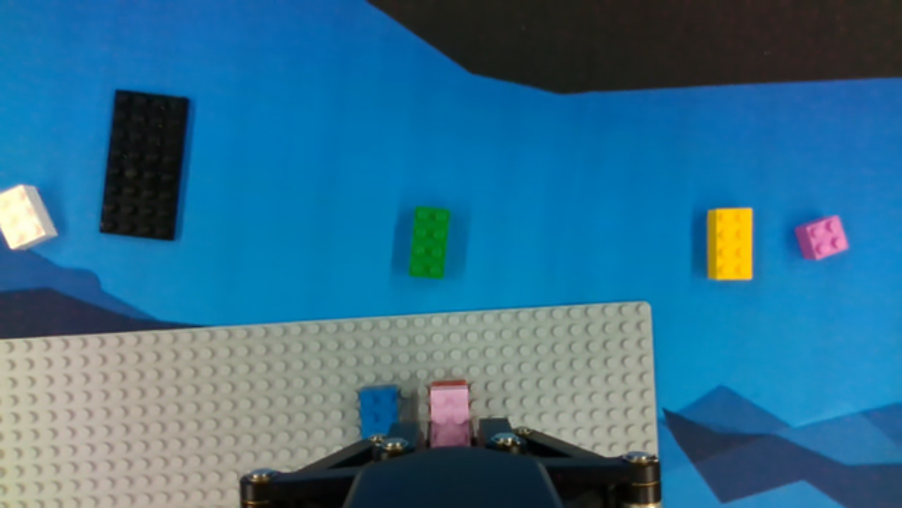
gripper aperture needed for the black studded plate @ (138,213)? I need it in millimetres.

About 32 mm

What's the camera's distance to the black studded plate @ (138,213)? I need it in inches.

About 11 in

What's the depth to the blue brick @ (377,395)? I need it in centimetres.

About 28 cm

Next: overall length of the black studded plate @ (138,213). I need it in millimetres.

About 63 mm

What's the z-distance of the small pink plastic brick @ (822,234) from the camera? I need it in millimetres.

About 293 mm

